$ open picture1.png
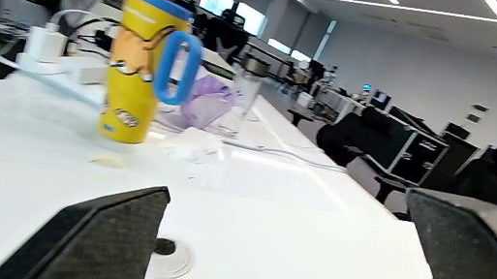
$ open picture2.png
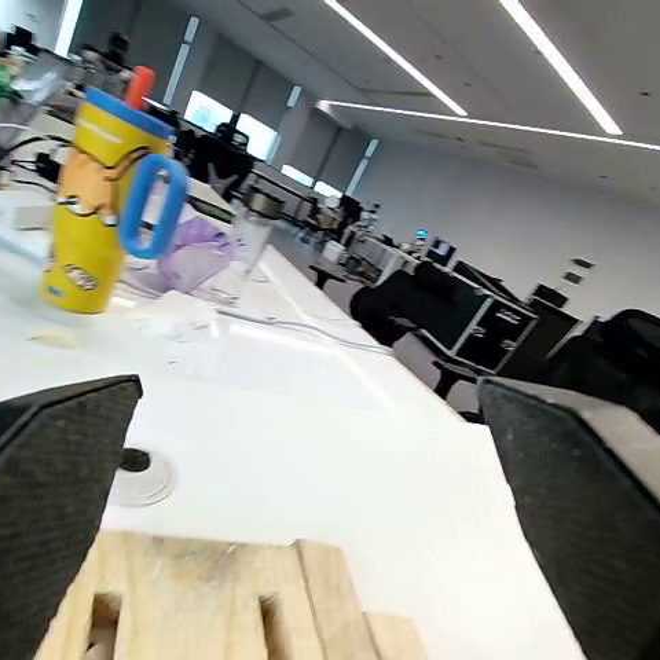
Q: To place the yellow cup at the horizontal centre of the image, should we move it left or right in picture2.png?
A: Right.
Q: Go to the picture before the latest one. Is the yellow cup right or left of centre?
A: Left.
